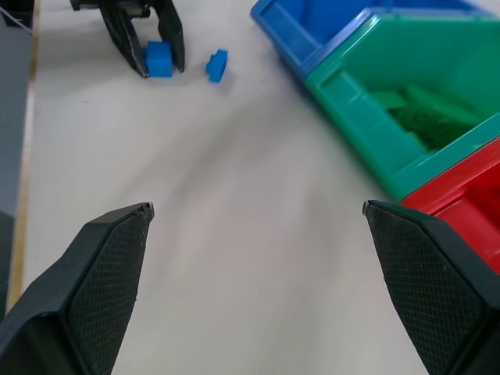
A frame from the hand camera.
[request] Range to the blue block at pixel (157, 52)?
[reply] 0.248 metres
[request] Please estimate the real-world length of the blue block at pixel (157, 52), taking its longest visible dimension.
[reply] 0.029 metres
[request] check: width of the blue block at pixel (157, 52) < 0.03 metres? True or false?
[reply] True
